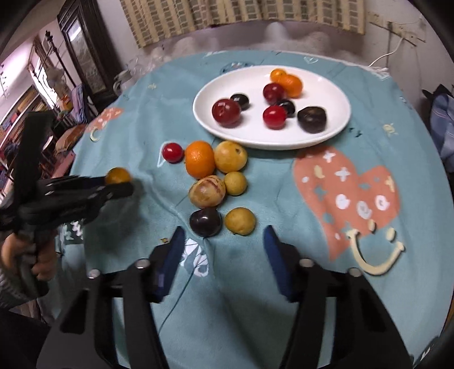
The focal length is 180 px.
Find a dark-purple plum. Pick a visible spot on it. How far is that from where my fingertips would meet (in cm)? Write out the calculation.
Where the fingertips would meet: at (226, 233), depth ≈ 12.9 cm
Dark-purple plum: at (205, 221), depth ≈ 16.3 cm
Ahead = object depth − fingertip depth = 16.3 − 12.9 = 3.4 cm
Right of the fingertips ≈ -2.0 cm
Down from the fingertips ≈ -0.2 cm
Straight-line distance = √(ahead² + right² + down²) = √(3.4² + (-2.0)² + (-0.2)²) = 3.9 cm
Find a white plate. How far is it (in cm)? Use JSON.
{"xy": [326, 85], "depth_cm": 24.3}
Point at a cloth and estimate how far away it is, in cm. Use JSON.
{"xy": [255, 284], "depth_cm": 13.9}
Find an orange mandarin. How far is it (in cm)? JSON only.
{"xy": [199, 159], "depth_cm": 19.0}
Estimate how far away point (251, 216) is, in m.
0.16
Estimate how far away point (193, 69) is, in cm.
43.6
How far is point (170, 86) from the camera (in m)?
0.40
